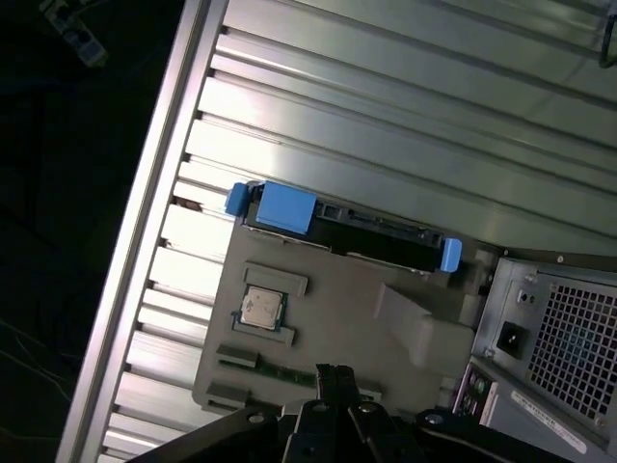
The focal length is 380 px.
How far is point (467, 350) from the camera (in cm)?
20.5
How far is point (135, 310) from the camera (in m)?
0.344
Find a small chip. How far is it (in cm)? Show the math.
Location: (262, 304)
Edges: (242, 303), (279, 312)
Size in the image = √((279 - 242)² + (312 - 303)²) = 38 px
Actual size ≈ 3.3 cm
Distance = focal length × actual size / size in the image = 380 × 3.3 / 38 = 33.0 cm
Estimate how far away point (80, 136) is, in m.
1.119
